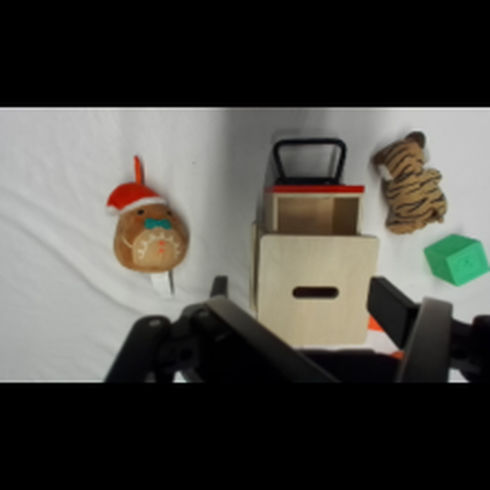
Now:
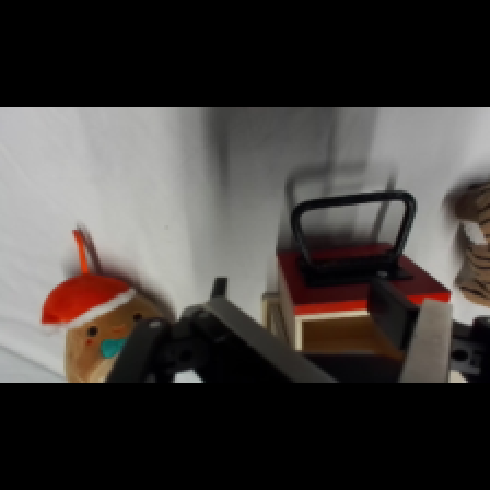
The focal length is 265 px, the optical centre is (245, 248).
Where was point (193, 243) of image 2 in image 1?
[209, 176]
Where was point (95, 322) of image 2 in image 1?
[142, 207]
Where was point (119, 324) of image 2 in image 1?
[157, 211]
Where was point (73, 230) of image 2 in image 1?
[134, 156]
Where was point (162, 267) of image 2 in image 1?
[186, 193]
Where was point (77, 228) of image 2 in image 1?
[136, 156]
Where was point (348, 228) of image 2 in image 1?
[311, 174]
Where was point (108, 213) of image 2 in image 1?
[158, 148]
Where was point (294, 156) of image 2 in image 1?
[276, 122]
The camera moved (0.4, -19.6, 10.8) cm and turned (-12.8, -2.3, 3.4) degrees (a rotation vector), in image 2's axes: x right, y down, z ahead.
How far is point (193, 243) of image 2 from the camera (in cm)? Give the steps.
Match in image 1: (209, 176)
Lens distortion: small
Without the rotation = (209, 176) rotated by (12.8, 2.3, -3.4) degrees = (211, 110)
Shift in y = 110 - 243 = -133 px
Pixels from centre = 110 - 248 = -138 px
Depth = (focal length * move down - pixels from centre * move ahead) / shift = (265 * (-19.6) - (-138) * 10.8) / (-133) = (-5194 - (-1490.4)) / (-133) = -3703.6 / (-133) = 27.8 cm
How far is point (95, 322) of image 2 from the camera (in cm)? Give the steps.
Match in image 1: (142, 207)
Lens distortion: small
Without the rotation = (142, 207) rotated by (12.8, 2.3, -3.4) degrees = (144, 151)
Shift in y = 151 - 322 = -171 px
Pixels from centre = 151 - 248 = -97 px
Depth = (focal length * move down - pixels from centre * move ahead) / shift = (265 * (-19.6) - (-97) * 10.8) / (-171) = (-5194 - (-1047.6)) / (-171) = -4146.4 / (-171) = 24.2 cm
